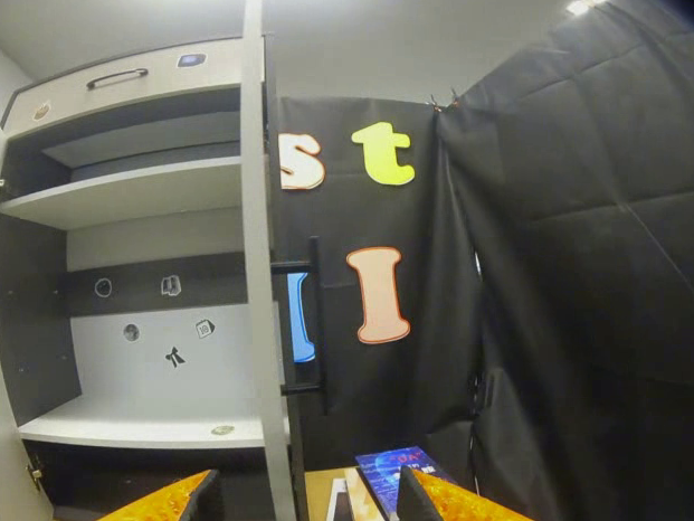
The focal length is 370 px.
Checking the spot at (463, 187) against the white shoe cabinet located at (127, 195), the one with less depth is the white shoe cabinet located at (127, 195).
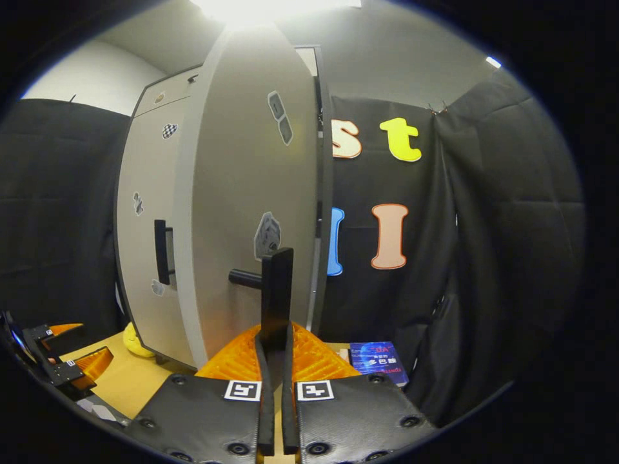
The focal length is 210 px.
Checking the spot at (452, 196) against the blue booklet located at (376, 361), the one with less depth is the blue booklet located at (376, 361).
